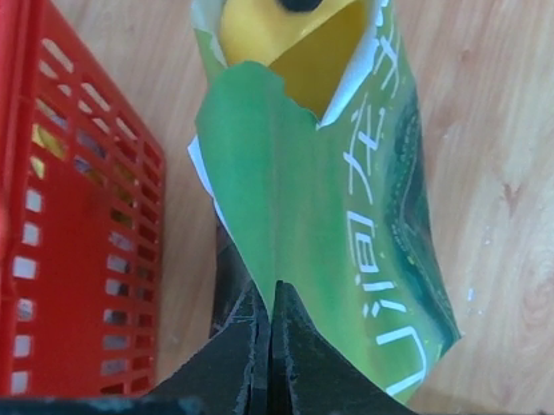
proximity winner the point at (4, 55) vs the point at (542, 48): point at (4, 55)
the point at (74, 140) camera distance (centimetres): 30
the point at (522, 126) distance from viewpoint (centimetres): 42
shallower of the point at (15, 286) and the point at (66, 204): point at (15, 286)
the point at (15, 286) / the point at (66, 204) distance (centimetres): 7
